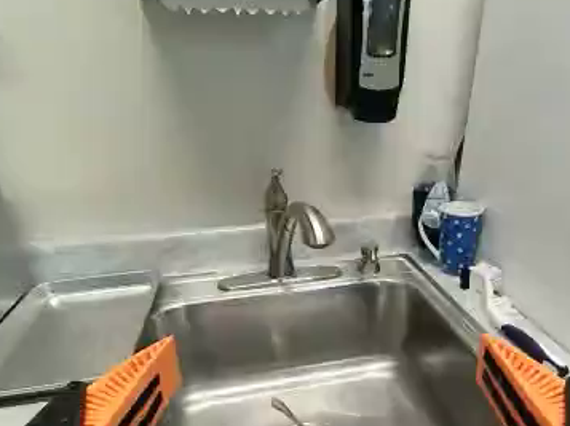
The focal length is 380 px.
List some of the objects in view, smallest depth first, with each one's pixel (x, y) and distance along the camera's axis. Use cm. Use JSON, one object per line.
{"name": "metal faucet", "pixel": [315, 228], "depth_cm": 56.9}
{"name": "blue mug", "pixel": [457, 249], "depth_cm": 78.6}

